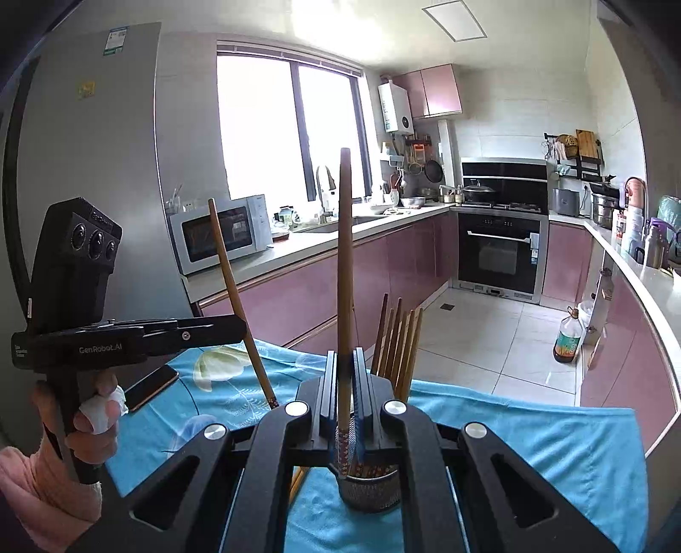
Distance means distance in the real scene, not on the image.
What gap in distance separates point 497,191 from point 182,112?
2545 millimetres

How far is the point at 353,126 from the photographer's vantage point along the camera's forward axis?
2.083 meters

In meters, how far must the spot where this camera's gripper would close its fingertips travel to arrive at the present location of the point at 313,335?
1.074

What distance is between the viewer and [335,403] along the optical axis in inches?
3.39

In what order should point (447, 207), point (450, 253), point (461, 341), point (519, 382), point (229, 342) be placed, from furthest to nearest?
point (450, 253)
point (447, 207)
point (461, 341)
point (519, 382)
point (229, 342)

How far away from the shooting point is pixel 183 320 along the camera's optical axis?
0.461 ft

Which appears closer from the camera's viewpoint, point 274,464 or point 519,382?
point 274,464

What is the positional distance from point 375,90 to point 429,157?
3.058 ft

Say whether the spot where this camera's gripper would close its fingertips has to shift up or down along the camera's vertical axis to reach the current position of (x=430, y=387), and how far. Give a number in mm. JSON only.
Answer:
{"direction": "down", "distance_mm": 107}

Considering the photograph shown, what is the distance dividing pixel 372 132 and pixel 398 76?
0.890 meters

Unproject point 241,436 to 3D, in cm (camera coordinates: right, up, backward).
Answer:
(-3.3, -4.6, -7.2)

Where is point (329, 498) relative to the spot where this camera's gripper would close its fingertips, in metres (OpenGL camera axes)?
(-0.016, -0.201, -0.108)

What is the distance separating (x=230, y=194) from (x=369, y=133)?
5.000 feet

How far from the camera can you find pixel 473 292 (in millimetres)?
2220

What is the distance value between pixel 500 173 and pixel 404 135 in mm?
1043

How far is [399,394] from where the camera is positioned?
0.231 metres

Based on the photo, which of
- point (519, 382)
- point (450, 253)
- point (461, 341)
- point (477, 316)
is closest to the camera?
point (519, 382)

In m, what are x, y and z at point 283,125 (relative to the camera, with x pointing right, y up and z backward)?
(-0.418, 1.218, -1.561)

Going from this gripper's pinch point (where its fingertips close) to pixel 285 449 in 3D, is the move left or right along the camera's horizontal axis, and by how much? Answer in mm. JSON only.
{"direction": "left", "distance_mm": 17}

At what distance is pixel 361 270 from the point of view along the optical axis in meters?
1.359

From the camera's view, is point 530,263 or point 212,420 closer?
point 212,420

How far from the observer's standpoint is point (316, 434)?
0.072 m

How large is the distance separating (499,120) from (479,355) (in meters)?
2.238

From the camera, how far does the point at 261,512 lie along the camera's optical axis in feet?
0.132

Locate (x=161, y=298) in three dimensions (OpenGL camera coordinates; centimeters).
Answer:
(-49.9, -1.1, -59.7)

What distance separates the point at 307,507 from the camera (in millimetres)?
226

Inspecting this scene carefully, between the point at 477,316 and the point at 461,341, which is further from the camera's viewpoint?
the point at 477,316
